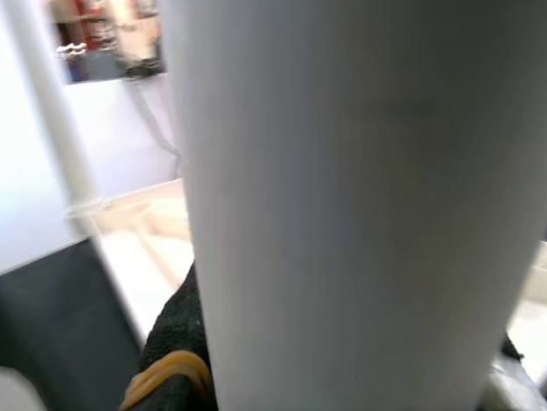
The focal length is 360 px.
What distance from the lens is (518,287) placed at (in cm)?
5.9

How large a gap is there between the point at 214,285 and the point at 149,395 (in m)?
0.022

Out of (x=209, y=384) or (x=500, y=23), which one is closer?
(x=500, y=23)

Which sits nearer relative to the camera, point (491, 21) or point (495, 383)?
point (491, 21)

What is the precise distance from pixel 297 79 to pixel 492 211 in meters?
0.031

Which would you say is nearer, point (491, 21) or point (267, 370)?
point (491, 21)

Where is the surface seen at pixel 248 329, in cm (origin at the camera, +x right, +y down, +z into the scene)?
(-0.4, 2.1, 6.1)

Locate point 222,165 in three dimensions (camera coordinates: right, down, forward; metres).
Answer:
(-0.007, -0.006, 0.052)

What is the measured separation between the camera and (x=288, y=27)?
0.041m

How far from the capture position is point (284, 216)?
5.0 centimetres

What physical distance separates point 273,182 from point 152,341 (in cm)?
4.2

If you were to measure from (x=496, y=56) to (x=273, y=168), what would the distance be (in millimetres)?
29

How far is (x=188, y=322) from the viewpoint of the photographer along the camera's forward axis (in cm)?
6.9

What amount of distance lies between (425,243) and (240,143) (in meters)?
0.029

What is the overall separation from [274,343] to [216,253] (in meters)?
0.018

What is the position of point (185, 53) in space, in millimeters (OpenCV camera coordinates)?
(-12, -22, 50)

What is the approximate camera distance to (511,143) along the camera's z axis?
0.143ft

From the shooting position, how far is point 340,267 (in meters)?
0.050

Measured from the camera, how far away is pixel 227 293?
61 millimetres

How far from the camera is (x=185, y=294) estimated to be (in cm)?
7.5

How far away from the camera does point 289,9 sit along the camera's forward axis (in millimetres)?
40
